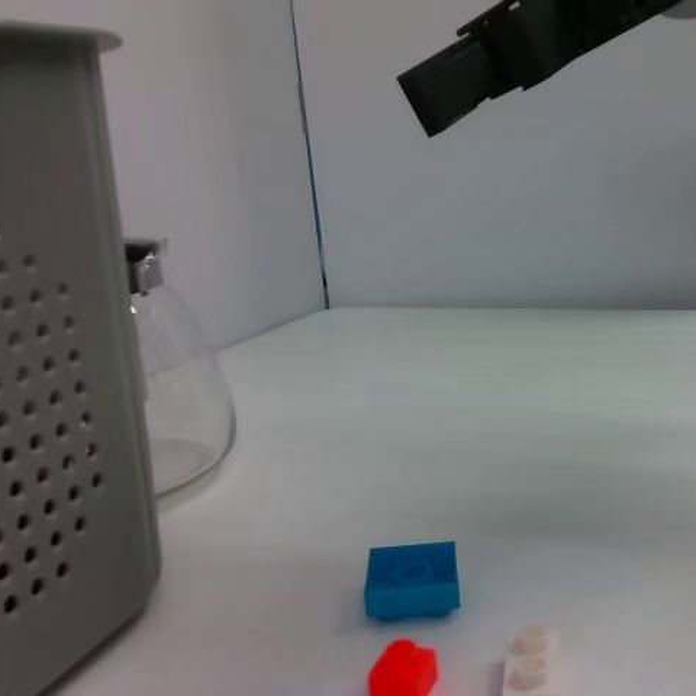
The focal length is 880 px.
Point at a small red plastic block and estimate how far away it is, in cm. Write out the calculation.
Pixel: (403, 670)
Edges: (373, 667), (435, 667)
Size in pixels = 435 − 373 = 62 px
True size ≈ 1.8 cm
Depth = focal length × true size ÷ size in pixels = 880 × 1.8 ÷ 62 = 25.5 cm
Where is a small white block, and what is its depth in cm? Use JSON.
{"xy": [532, 660], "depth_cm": 25.4}
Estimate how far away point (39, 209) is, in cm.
25.5
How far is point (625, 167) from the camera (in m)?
0.731
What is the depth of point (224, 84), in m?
0.705
